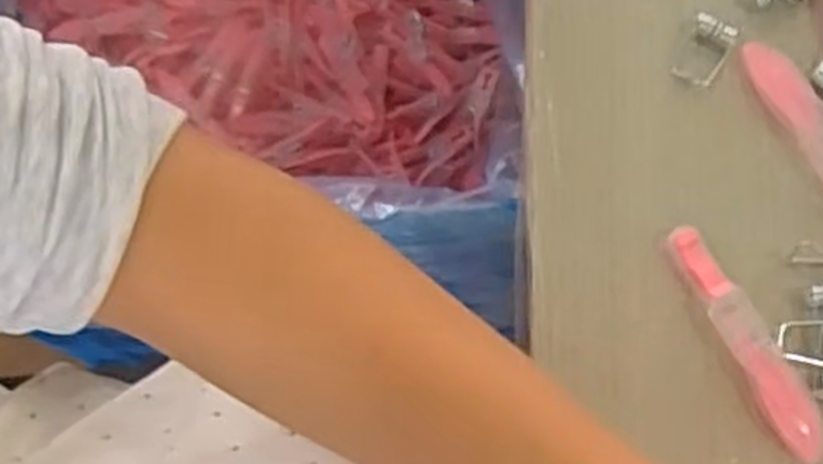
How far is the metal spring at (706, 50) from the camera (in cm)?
32.8
